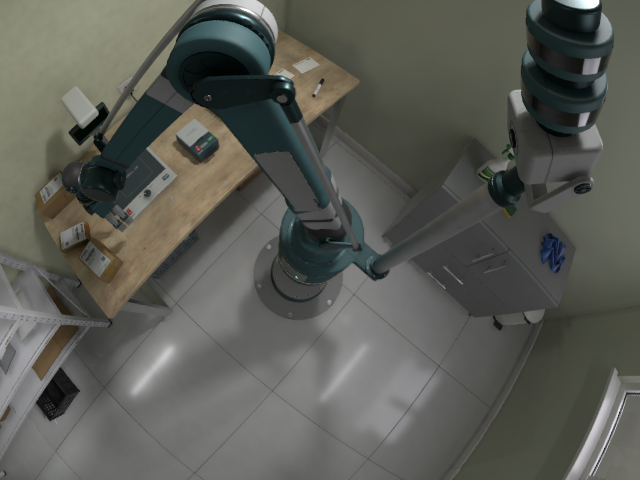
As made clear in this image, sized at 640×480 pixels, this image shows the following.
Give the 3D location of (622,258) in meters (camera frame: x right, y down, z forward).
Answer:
(1.691, 0.103, 1.140)

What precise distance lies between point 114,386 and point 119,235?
3.933ft

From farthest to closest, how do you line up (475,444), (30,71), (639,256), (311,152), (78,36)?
(475,444), (639,256), (78,36), (30,71), (311,152)

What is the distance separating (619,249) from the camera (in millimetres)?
1130

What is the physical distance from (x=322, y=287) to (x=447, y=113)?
3.941ft

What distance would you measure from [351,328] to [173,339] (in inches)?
44.32

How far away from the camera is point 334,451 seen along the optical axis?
1.66 m

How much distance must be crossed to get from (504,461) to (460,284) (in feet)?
4.08

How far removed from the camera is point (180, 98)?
1.350ft

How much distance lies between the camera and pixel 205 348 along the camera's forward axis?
1.73m

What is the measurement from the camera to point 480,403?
188.2cm

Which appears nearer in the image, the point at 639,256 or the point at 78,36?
the point at 78,36

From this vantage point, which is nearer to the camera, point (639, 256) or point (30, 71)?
point (30, 71)

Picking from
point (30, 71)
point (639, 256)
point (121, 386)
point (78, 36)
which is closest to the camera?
point (30, 71)

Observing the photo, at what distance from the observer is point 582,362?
4.559 ft

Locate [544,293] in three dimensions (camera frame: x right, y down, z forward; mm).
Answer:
(1129, 269, 1258)

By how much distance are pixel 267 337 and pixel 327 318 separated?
392 millimetres

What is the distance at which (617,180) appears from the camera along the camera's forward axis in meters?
0.94

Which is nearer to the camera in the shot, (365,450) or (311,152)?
(311,152)

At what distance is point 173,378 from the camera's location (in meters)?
1.64

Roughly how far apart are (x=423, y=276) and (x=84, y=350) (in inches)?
94.66

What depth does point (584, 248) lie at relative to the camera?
1.34 m

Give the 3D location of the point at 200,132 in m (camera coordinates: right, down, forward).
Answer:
(-0.487, -0.438, 1.146)
